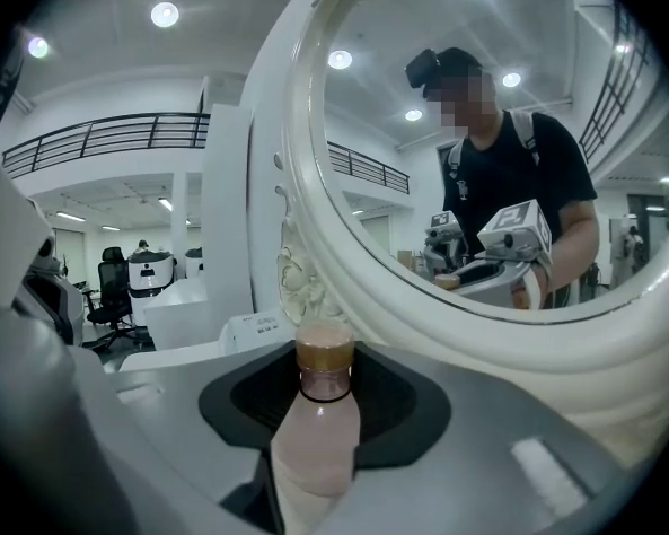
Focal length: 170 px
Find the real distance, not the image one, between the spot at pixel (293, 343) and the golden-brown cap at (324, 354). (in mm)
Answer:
23 mm
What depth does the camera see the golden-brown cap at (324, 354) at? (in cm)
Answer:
8.2 cm
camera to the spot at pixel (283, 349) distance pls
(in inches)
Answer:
3.5 in
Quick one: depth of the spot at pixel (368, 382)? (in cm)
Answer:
8.0 cm
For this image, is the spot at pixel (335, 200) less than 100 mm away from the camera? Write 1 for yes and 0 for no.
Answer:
0
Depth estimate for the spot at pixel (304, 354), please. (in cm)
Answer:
8.6 cm
